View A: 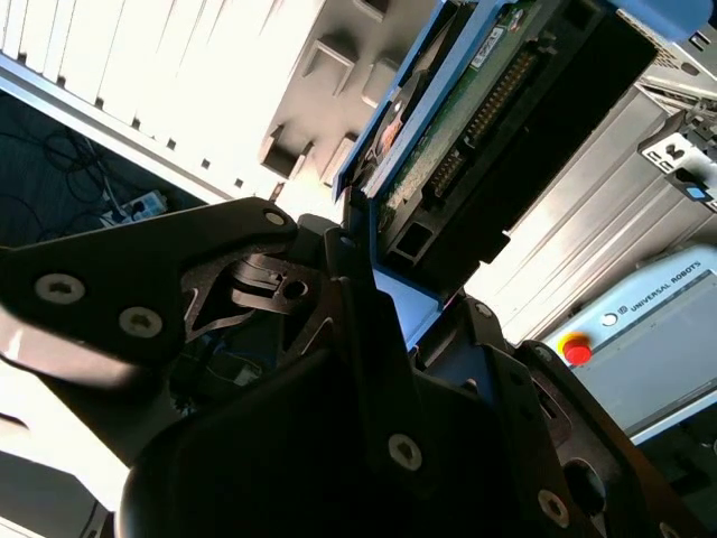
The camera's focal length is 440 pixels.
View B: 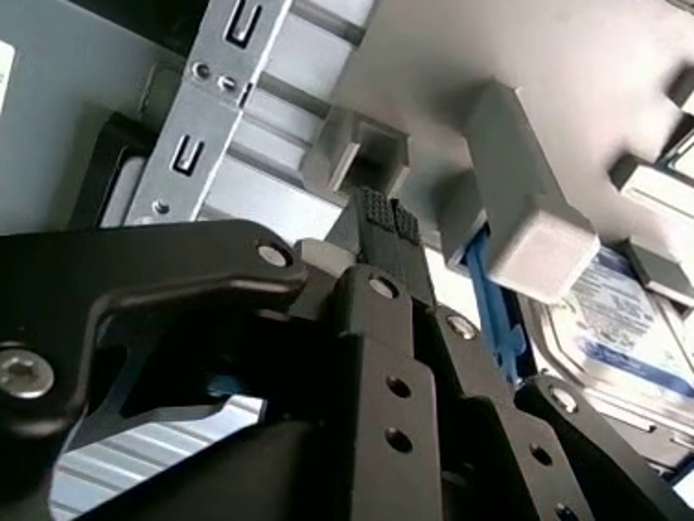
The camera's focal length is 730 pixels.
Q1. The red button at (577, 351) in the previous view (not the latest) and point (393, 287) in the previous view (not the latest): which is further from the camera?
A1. red button at (577, 351) in the previous view (not the latest)

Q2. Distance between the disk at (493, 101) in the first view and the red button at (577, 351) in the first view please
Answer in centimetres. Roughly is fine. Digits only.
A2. 46

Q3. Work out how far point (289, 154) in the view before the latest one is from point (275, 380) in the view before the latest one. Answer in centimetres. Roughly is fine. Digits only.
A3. 40

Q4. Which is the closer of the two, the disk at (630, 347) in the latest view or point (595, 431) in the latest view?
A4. point (595, 431) in the latest view

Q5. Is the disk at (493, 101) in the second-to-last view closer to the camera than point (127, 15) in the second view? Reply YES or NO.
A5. YES

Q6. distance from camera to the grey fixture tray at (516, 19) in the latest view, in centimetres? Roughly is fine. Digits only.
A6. 33

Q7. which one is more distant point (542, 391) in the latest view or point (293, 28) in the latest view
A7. point (293, 28) in the latest view

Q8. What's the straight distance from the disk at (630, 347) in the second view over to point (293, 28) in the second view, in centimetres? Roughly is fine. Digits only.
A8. 21

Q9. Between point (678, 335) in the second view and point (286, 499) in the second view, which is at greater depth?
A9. point (678, 335) in the second view

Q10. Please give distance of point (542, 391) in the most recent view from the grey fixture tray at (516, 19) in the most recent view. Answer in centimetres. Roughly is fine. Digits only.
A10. 25

